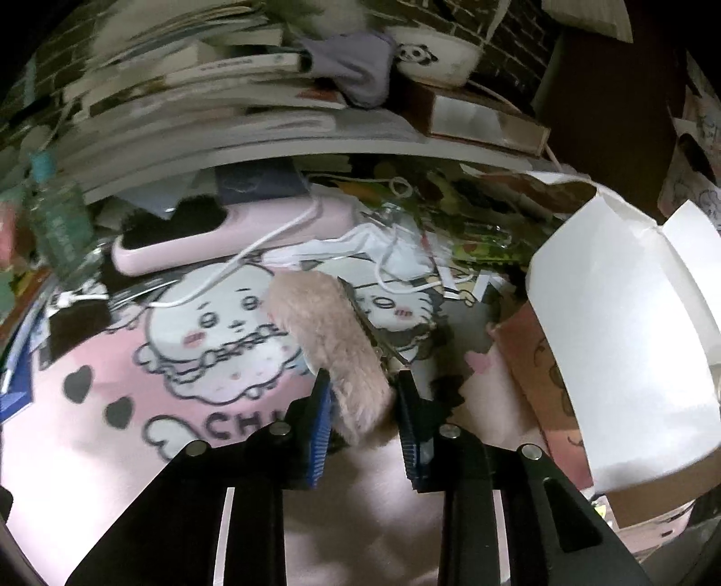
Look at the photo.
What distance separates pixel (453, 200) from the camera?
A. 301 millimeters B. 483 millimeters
A
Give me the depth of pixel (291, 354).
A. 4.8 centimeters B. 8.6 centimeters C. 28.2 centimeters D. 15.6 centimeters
D
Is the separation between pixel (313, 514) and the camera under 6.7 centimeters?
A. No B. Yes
A
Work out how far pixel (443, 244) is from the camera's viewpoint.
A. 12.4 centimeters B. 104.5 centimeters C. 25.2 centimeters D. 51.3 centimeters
C
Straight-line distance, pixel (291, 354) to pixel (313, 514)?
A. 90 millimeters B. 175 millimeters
A
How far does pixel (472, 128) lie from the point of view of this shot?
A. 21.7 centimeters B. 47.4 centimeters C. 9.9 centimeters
A
